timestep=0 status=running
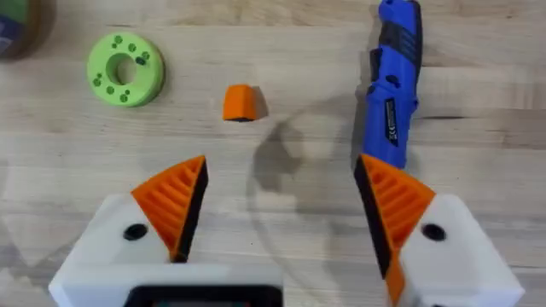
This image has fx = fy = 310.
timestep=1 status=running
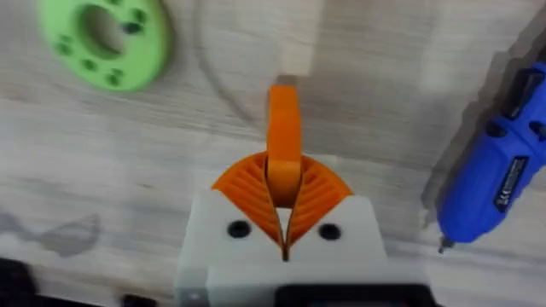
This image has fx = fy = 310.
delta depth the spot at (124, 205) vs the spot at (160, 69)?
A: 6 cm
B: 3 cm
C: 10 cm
C
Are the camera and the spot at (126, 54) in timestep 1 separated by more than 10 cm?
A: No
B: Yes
B
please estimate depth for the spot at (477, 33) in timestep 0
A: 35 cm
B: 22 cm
A
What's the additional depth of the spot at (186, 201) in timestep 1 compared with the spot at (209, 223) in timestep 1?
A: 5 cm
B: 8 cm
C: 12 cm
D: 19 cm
D
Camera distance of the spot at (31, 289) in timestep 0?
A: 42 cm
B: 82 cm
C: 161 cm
A
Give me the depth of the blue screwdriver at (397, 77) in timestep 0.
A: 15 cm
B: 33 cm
B
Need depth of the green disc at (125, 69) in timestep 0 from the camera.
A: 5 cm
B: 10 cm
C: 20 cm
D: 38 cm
D
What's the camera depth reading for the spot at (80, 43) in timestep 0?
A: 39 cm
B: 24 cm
A
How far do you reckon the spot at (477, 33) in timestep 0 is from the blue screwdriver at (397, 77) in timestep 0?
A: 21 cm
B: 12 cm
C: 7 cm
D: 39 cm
B
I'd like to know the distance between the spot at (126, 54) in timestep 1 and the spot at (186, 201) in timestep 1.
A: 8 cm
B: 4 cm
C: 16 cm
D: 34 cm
C
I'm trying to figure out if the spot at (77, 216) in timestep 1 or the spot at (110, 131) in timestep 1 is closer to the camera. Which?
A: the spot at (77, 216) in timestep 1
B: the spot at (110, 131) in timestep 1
B
